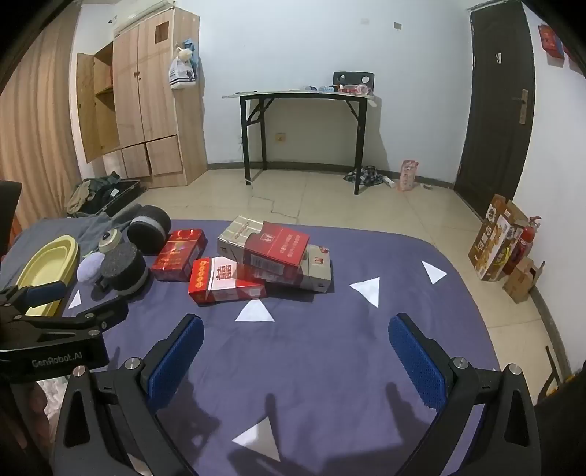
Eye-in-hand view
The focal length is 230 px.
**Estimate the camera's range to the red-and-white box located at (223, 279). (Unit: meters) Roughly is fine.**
Approximately 0.28 m.

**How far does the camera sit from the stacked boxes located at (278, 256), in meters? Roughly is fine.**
Approximately 0.24 m.

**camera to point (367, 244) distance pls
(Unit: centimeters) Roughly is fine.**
Approximately 37 cm.

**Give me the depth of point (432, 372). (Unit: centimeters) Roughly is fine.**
Approximately 6 cm.

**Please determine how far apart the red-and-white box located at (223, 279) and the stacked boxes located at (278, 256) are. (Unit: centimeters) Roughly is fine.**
Approximately 9 cm.

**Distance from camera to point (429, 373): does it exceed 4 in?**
Nope.

